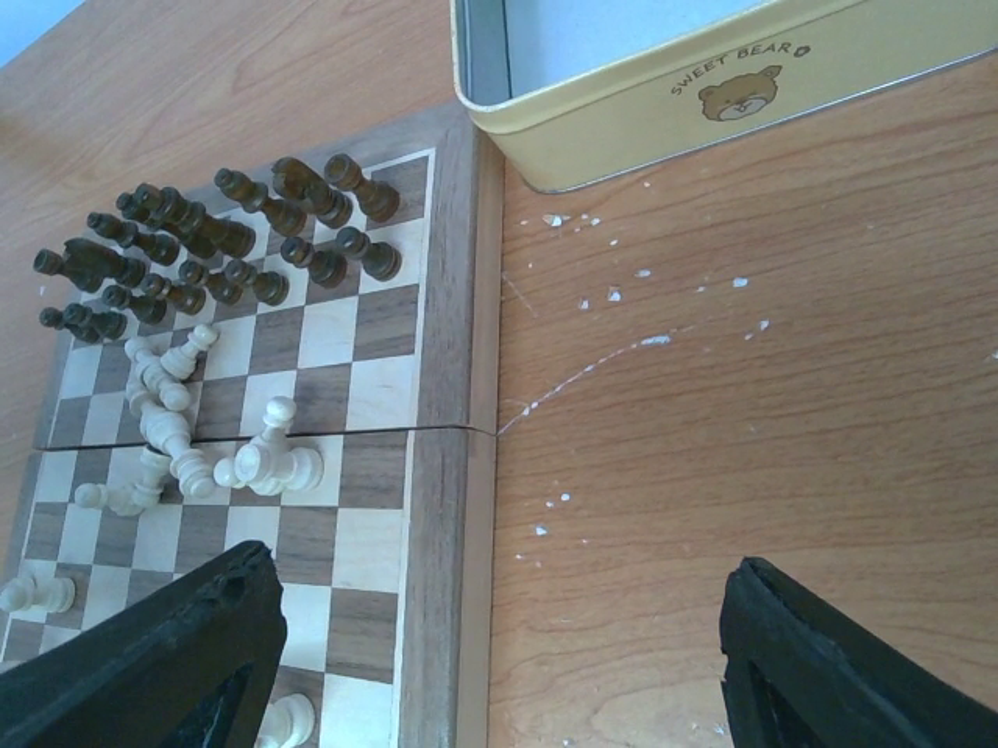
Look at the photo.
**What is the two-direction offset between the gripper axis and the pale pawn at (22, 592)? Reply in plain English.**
In gripper coordinates, pointing the fingers straight at the pale pawn at (22, 592) calls for a shift of 24.4 centimetres left and 16.7 centimetres down.

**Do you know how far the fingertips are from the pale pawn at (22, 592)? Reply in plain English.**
The pale pawn at (22, 592) sits 32.9 centimetres from the gripper's fingertips.

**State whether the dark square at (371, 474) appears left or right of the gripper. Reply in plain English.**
With the gripper as reference, the dark square at (371, 474) sits to the left.

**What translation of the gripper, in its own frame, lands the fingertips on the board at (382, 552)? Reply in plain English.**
The fingertips will meet the board at (382, 552) after a gripper-frame move of 4.5 centimetres left, 8.8 centimetres down and 9.5 centimetres forward.

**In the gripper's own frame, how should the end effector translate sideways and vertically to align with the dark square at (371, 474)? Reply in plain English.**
Aligning the claw with the dark square at (371, 474) in the gripper's own frame takes 5.1 centimetres left and 6.9 centimetres down.

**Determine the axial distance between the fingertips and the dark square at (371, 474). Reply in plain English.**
Measured along the approach axis, the fingertips are short of the dark square at (371, 474) by 11.7 centimetres.

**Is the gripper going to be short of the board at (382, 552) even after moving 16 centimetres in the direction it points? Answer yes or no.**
no

